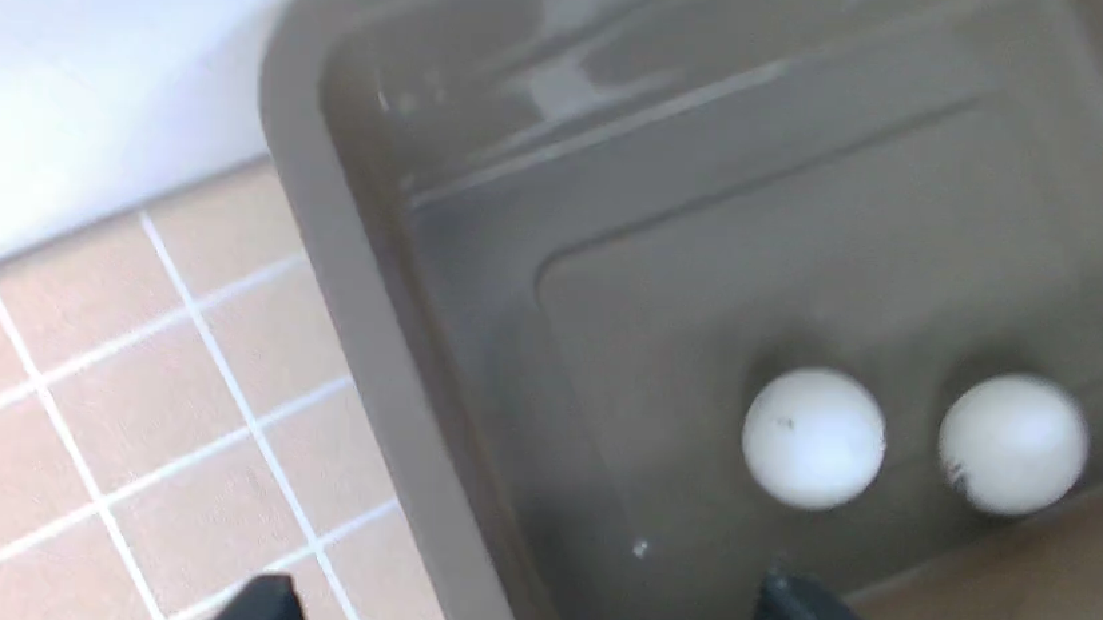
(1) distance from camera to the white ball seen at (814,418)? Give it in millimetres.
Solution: 343 millimetres
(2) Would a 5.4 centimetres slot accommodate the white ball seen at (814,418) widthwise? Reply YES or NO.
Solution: YES
